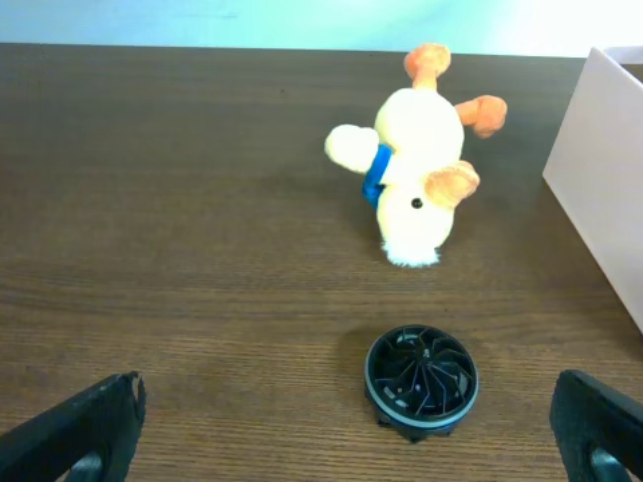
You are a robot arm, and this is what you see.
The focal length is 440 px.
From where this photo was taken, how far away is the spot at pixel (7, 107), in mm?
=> approximately 449 millimeters
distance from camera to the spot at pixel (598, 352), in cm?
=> approximately 22.4 centimeters
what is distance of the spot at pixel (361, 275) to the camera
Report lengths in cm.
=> approximately 27.1 centimeters
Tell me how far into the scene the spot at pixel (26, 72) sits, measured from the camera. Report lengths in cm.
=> approximately 51.2 centimeters
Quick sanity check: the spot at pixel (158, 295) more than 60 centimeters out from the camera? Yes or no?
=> no
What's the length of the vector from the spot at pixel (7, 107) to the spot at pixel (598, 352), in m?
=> approximately 0.547 meters
